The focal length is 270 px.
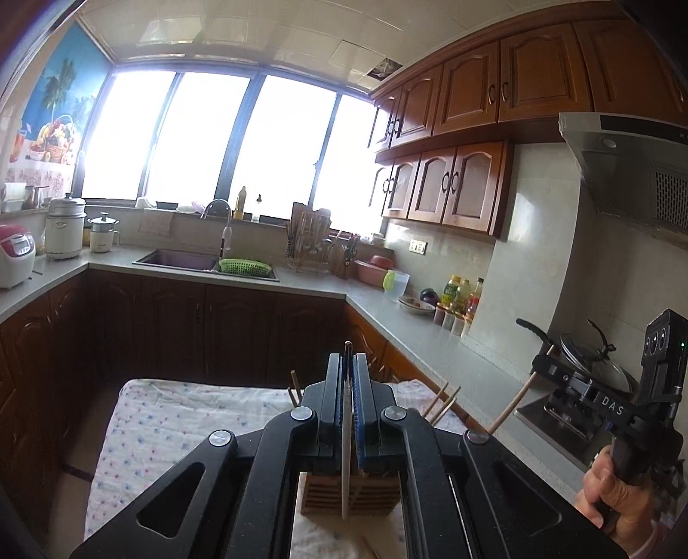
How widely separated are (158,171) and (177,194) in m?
0.267

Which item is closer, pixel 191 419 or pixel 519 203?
pixel 191 419

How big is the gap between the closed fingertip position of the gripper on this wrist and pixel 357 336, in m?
1.258

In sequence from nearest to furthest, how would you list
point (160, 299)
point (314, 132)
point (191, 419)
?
point (191, 419) < point (160, 299) < point (314, 132)

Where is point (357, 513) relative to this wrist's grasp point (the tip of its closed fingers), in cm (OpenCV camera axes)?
(2.0, 32.4, 20.0)

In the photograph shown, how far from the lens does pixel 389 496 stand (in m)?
0.320

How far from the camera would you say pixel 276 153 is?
1.791 metres

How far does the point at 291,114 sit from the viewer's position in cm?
173.3

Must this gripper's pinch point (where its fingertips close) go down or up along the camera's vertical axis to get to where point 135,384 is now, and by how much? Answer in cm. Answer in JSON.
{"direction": "down", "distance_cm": 17.3}

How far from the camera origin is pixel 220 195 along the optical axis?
67.01 inches

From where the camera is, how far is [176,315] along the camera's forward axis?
3.970ft

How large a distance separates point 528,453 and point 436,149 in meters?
1.539

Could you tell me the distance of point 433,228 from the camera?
1.784 m

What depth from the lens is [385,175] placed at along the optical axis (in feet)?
6.241

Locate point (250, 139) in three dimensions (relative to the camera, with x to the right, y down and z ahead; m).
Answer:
(-0.722, -1.181, 1.684)

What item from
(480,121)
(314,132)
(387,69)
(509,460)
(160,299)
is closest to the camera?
(509,460)

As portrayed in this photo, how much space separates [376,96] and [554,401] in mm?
2328

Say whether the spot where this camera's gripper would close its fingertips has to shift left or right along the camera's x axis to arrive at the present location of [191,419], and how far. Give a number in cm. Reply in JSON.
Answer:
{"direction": "left", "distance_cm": 31.7}

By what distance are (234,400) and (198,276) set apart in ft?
2.922

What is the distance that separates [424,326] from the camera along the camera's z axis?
1.281 metres

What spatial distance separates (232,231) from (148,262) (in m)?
0.636

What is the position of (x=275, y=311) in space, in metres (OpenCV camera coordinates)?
(-0.379, 0.084, 1.408)

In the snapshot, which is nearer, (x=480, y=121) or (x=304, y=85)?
(x=480, y=121)

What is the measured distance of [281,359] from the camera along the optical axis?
4.909 ft

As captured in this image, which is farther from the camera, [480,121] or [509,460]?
[480,121]

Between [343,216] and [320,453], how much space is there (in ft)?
7.268

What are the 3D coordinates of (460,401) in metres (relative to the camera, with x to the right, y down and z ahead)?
(0.335, 0.312, 0.690)
